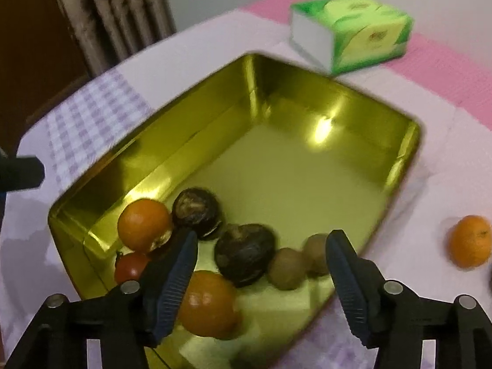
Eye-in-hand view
To widen the gap between the tomato near (x=131, y=265) and the orange near (x=472, y=238) by moving only the orange near (x=472, y=238), should it be shoved left or right in the image?
Answer:
right
Which side of the image centre is crowded by the orange near (x=472, y=238), left or right?
Answer:
right
As a diptych made by cutting this image in two, which panel omits the tomato near (x=131, y=265), right or left?
Answer:
right
